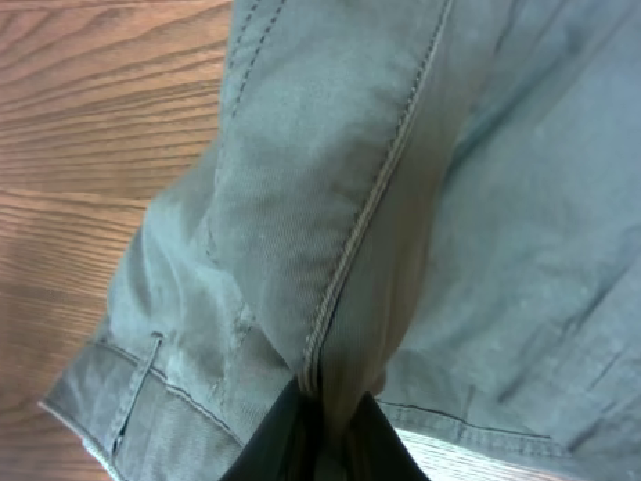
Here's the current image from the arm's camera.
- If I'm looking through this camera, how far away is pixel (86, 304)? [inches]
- It's roughly 12.7 inches from the lens.
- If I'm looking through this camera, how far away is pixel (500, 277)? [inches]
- It's roughly 9.2 inches from the lens.
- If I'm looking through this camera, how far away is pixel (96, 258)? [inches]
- It's roughly 12.4 inches from the lens.
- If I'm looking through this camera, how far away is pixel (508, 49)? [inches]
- It's roughly 8.5 inches from the lens.
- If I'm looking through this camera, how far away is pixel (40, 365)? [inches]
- It's roughly 13.6 inches from the lens.
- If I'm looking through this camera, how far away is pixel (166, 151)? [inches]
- It's roughly 11.2 inches from the lens.
